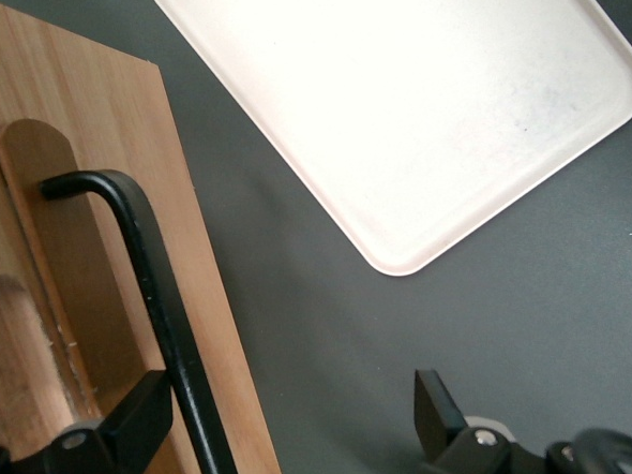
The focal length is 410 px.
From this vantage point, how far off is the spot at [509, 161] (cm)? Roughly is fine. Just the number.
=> 36
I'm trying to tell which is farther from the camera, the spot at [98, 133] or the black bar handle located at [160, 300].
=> spot at [98, 133]
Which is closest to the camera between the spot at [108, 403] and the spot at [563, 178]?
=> spot at [108, 403]
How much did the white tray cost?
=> The photo can't tell me that.
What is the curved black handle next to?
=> It is next to a light wooden panel, running across its face.
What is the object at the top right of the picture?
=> It looks like a shallow white tray with rounded corners.
